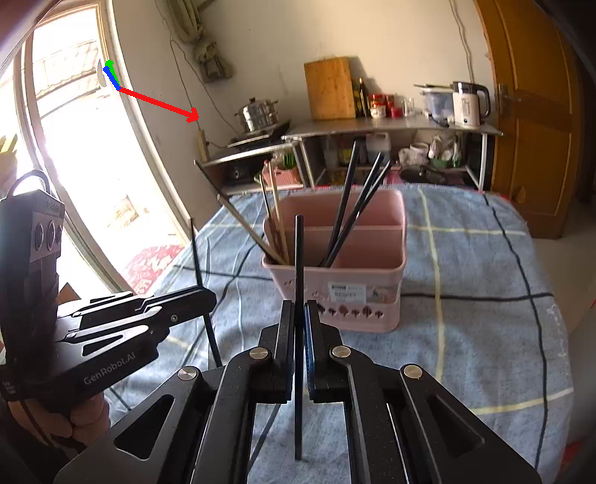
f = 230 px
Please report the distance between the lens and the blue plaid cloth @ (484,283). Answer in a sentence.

Along the camera's viewing axis, the blue plaid cloth @ (484,283) is 24.5 cm out.

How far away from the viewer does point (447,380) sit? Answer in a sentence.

Point (447,380) appears at a camera distance of 17.8 cm.

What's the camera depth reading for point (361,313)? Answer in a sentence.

Measured from the camera, point (361,313) is 25.2 cm away.

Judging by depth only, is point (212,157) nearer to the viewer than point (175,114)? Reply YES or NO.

NO

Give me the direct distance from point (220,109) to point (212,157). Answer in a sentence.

A string stretched from point (220,109) to point (212,157) would measure 43.8 cm.

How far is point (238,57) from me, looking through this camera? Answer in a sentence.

The picture puts point (238,57) at a depth of 123.3 cm.

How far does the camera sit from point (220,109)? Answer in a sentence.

Point (220,109) sits 147.0 cm from the camera.

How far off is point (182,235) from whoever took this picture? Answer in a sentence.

Seen from the camera, point (182,235) lies at a depth of 154.4 cm.

